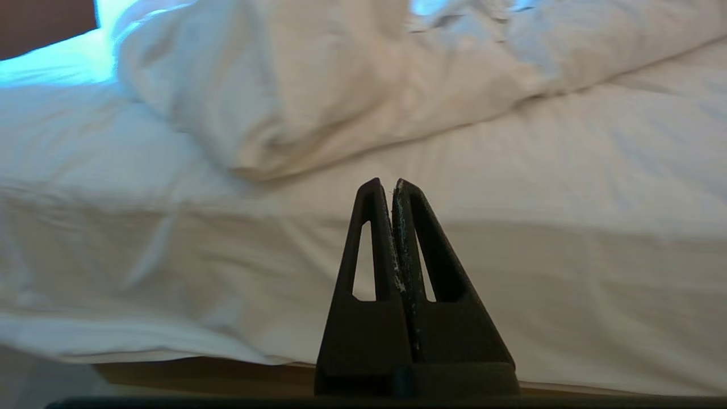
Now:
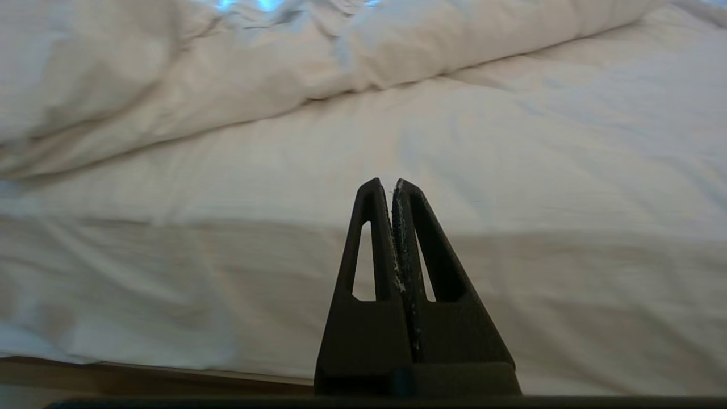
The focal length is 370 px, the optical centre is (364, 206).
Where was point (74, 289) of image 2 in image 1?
[287, 290]
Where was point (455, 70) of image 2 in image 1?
[615, 76]
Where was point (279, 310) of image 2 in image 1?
[506, 312]
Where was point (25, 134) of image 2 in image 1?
[305, 135]
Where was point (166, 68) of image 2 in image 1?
[399, 70]
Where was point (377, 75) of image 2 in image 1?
[566, 80]
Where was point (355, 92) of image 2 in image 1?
[544, 96]
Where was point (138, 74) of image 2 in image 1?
[387, 76]
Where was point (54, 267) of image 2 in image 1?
[273, 268]
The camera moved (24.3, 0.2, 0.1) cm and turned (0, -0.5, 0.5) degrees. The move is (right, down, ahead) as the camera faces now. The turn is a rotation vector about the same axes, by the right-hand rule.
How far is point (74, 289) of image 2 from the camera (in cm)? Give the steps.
Same point in image 1: (287, 290)
Lens distortion: small
With the camera's turn undone = (287, 290) rotated by (0, 0.5, -0.5) degrees = (291, 291)
Shift in x = 291 − 74 = 217 px
Pixels from centre = 291 − 364 = -73 px
Depth = (focal length × move right − pixels from centre × move ahead) ÷ shift = (370 × 24.3 − (-73) × 0.1) ÷ 217 = (8991 − (-7.3)) ÷ 217 = 8998.3 ÷ 217 = 41.5 cm
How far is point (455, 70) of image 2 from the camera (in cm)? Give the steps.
Same point in image 1: (615, 76)
Lens distortion: small
With the camera's turn undone = (615, 76) rotated by (0, 0.5, -0.5) degrees = (619, 73)
Shift in x = 619 − 455 = 164 px
Pixels from centre = 619 − 364 = 255 px
Depth = (focal length × move right − pixels from centre × move ahead) ÷ shift = (370 × 24.3 − 255 × 0.1) ÷ 164 = (8991 − 25.5) ÷ 164 = 8965.5 ÷ 164 = 54.7 cm
